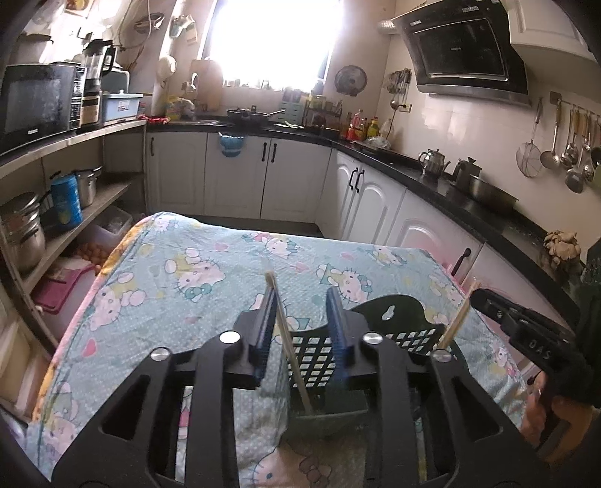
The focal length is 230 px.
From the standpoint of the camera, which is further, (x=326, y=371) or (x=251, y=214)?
(x=251, y=214)

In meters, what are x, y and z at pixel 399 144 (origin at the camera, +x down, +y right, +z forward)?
(-0.742, 0.778, 1.587)

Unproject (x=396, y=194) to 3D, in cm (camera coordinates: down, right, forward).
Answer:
(-17.8, 38.1, 85.3)

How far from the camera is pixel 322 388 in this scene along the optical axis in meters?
0.23

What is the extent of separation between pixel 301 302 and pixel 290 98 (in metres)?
1.88

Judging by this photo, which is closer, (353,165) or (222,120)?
(353,165)

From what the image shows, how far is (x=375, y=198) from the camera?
39.47 inches

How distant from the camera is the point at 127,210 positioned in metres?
1.18

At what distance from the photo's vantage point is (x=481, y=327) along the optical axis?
36.2 cm

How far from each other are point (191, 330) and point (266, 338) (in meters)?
0.25

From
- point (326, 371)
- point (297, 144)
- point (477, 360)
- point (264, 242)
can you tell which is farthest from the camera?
point (297, 144)

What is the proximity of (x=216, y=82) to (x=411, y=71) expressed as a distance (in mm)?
1594

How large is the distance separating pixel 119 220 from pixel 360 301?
1.22 m

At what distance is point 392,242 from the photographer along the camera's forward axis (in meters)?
0.87

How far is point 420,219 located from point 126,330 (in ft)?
2.75

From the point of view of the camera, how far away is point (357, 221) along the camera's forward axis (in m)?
1.17

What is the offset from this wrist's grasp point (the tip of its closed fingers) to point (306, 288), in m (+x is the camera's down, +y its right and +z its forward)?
(0.051, 0.012, 0.272)

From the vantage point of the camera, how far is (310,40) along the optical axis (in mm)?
1518

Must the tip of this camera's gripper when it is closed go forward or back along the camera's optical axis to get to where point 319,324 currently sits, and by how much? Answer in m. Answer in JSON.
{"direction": "forward", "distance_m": 0.206}

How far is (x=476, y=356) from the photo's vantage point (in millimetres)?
293

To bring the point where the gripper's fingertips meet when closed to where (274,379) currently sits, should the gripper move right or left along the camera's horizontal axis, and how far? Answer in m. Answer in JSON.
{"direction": "left", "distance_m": 0.031}

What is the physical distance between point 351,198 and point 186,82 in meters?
1.39

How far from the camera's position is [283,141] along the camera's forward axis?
4.559ft

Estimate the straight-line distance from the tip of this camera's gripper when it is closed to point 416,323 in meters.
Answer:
0.14

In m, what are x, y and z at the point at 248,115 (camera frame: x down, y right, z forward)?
(-0.788, -0.327, 1.296)

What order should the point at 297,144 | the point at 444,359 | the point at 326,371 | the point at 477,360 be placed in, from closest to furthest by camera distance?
the point at 444,359
the point at 326,371
the point at 477,360
the point at 297,144
